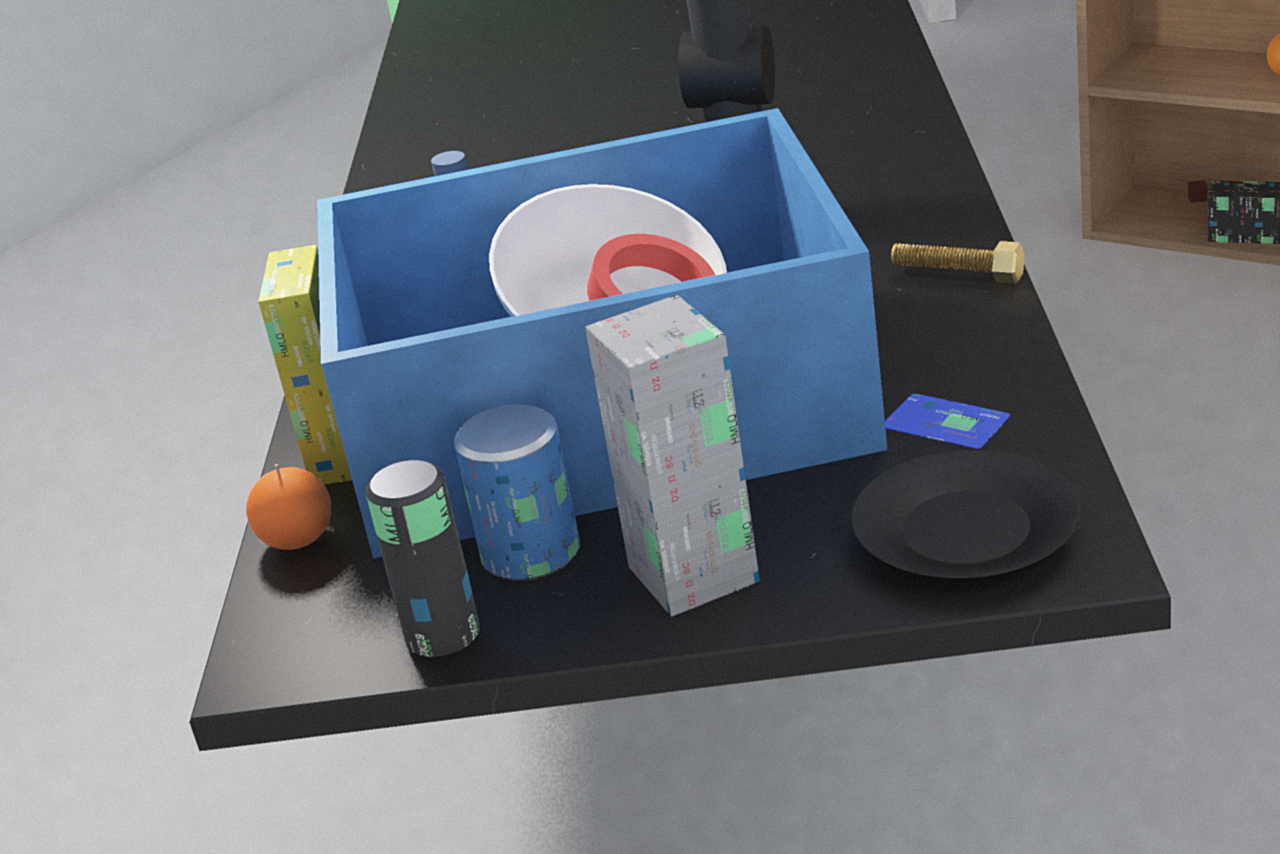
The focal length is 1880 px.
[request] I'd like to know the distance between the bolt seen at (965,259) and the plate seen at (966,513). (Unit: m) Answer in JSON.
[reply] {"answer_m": 0.37}
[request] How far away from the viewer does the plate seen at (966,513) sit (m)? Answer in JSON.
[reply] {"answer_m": 1.35}
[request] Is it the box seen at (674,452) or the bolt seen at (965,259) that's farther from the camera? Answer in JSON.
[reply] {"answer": "bolt"}
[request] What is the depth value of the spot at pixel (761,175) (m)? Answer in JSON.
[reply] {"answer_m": 1.63}
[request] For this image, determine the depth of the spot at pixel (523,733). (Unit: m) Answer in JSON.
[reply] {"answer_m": 2.28}
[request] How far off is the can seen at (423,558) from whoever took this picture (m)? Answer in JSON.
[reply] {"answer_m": 1.25}
